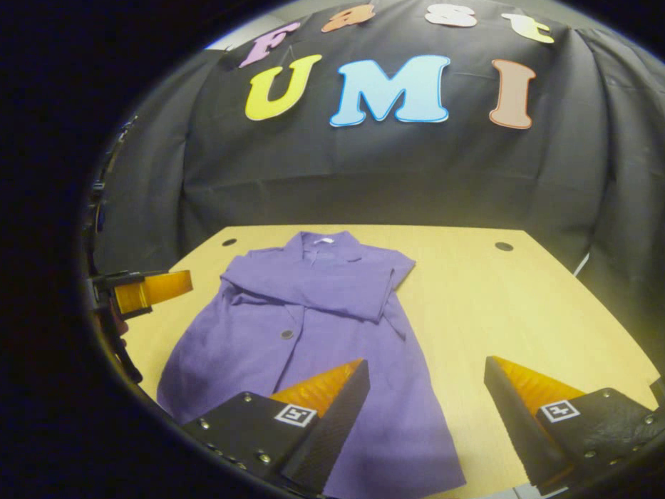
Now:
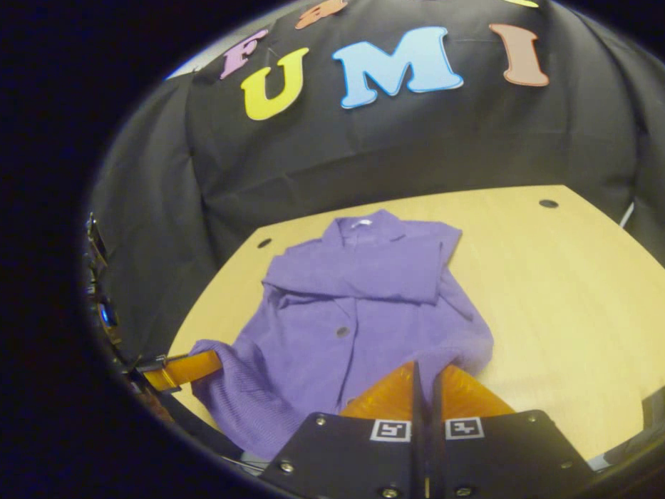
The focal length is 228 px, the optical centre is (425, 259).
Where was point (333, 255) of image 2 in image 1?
[291, 265]
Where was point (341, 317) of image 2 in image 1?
[288, 321]
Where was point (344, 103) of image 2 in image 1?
[333, 120]
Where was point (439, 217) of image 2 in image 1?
[397, 246]
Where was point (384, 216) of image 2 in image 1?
[346, 237]
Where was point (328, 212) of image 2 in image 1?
[295, 225]
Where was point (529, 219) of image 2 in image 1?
[483, 259]
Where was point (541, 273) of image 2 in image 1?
[483, 306]
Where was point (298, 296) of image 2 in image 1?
[251, 296]
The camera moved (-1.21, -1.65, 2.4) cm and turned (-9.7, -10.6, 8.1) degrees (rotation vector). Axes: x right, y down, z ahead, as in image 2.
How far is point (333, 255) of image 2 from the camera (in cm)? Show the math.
In image 1: (291, 265)
Lens distortion: too large to triangulate
Depth ≈ 41.7 cm
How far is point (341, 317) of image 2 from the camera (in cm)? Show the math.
In image 1: (288, 321)
Lens distortion: too large to triangulate
Depth ≈ 30.6 cm
